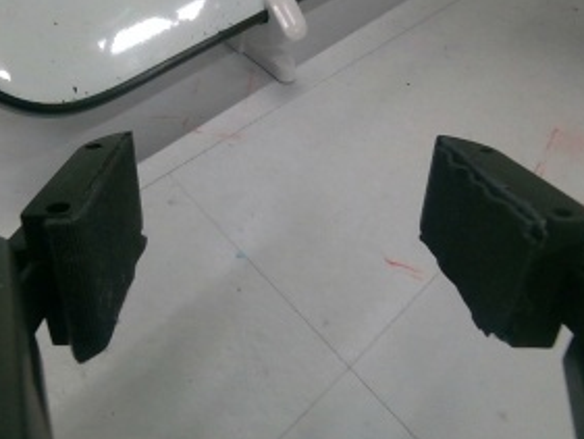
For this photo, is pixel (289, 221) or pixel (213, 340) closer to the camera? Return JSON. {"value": "pixel (213, 340)"}
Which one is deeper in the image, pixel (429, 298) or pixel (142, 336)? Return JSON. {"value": "pixel (429, 298)"}
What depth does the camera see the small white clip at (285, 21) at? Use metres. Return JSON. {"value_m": 0.175}
